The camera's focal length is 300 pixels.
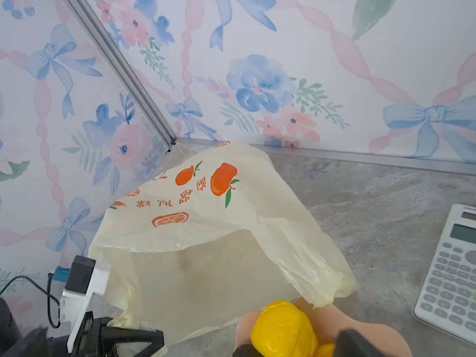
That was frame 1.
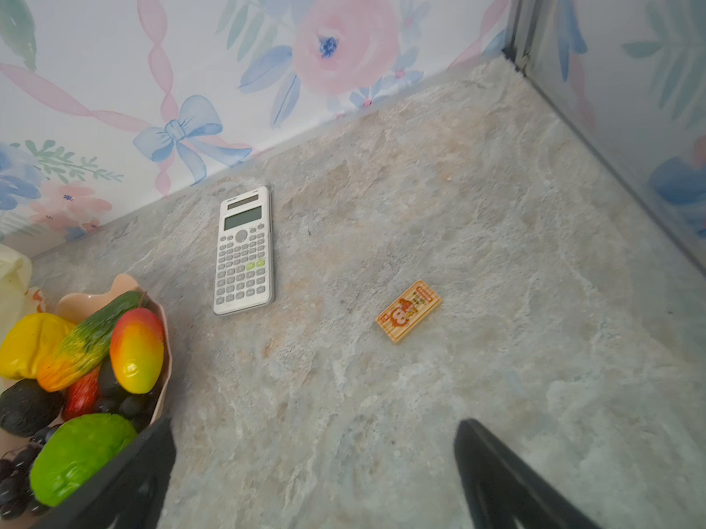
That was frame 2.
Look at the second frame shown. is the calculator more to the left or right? Left
